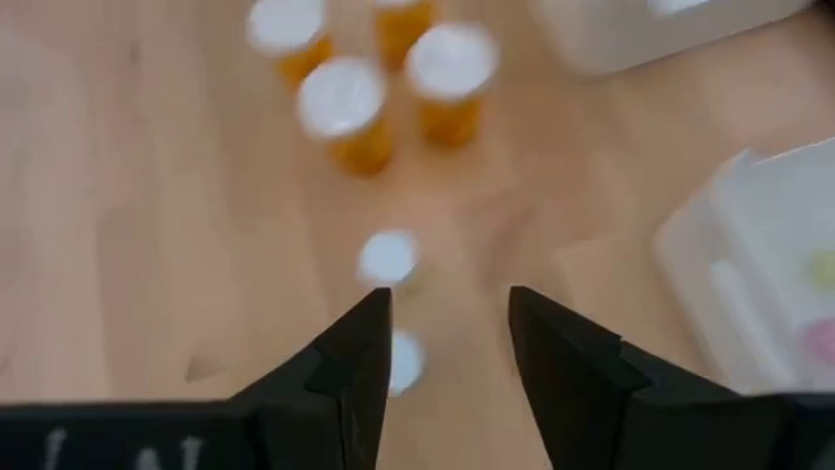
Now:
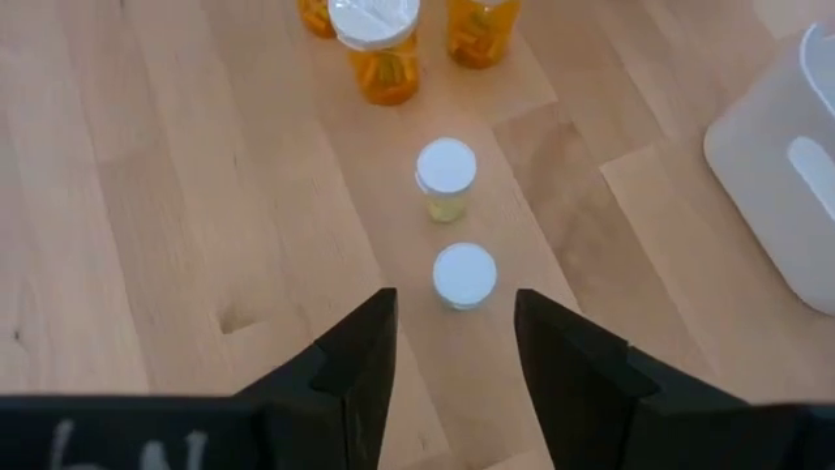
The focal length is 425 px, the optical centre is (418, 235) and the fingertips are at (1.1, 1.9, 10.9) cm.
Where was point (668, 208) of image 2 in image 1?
[615, 301]
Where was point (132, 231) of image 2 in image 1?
[118, 277]
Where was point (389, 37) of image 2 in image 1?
[354, 128]
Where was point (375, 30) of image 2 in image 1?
[343, 121]
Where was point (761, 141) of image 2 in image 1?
[694, 255]
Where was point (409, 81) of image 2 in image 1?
[380, 157]
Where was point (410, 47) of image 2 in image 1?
[377, 132]
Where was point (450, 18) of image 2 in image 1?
[417, 106]
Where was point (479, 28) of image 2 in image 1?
[442, 119]
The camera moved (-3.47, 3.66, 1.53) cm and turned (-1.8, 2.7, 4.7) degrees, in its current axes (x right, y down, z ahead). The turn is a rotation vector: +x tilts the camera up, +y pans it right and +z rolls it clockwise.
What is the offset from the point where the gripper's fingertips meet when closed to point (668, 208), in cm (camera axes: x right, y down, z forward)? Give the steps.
In image 1: (615, 301)
Lens distortion: small
With the camera's turn undone = (615, 301) rotated by (1.8, -2.7, -4.7) degrees = (595, 271)
Parallax in x = 595 - 668 = -73 px
Pixels from centre = 595 - 418 = 177 px
Depth = (focal length × move right - pixels from centre × move ahead) / parallax = (425 × (-3.47) - 177 × 1.53) / (-73) = (-1474.75 - 270.81) / (-73) = -1745.56 / (-73) = 23.9 cm
Right of the camera = (x - centre x) × depth / focal length = (668 - 418) × 23.9 / 425 = 14.1 cm
Down from the camera = (y - centre y) × depth / focal length = (208 - 235) × 23.9 / 425 = -1.5 cm
From the fingertips = (right, down, depth) - fingertips = (14.1, -1.5, 23.9) - (1.1, 1.9, 10.9) = (13.0, -3.4, 13.0) cm
Would closing now pinch that exact spot? no
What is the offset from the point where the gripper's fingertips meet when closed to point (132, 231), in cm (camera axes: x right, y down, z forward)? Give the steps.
In image 1: (118, 277)
Lens distortion: small
With the camera's turn undone = (118, 277) rotated by (1.8, -2.7, -4.7) degrees = (92, 291)
Parallax in y = 291 - 231 = 60 px
Pixels from centre = 291 - 235 = 56 px
Depth = (focal length × move down - pixels from centre × move ahead) / parallax = (425 × 3.66 - 56 × 1.53) / 60 = (1555.5 - 85.68) / 60 = 1469.82 / 60 = 24.5 cm
Right of the camera ≈ -16.7 cm
Down from the camera ≈ -0.2 cm
From the fingertips = (right, down, depth) - fingertips = (-16.7, -0.2, 24.5) - (1.1, 1.9, 10.9) = (-17.8, -2.1, 13.6) cm
Would closing now pinch that exact spot? no
